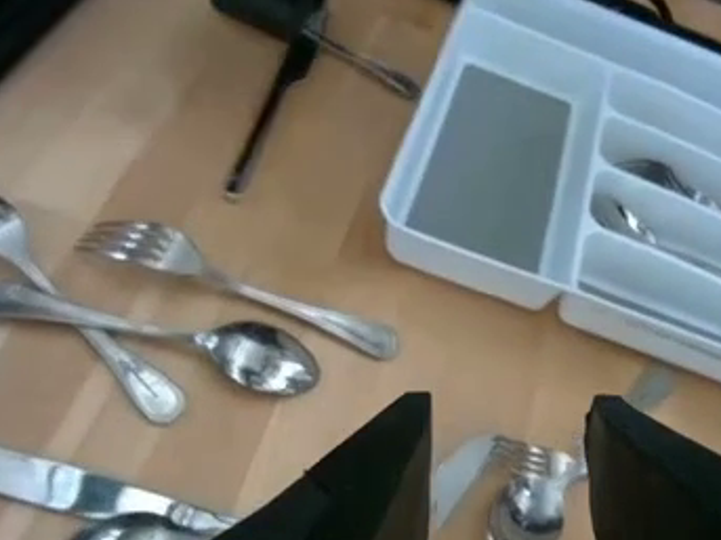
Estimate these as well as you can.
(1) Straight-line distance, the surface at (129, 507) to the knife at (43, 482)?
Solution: 41 millimetres.
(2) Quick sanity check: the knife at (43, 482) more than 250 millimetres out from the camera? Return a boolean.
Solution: True
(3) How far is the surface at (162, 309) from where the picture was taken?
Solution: 392 millimetres.
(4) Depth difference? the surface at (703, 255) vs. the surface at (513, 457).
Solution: 100 millimetres.
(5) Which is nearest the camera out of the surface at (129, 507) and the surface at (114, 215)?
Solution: The surface at (129, 507).
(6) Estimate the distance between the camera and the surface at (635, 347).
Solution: 419 millimetres.
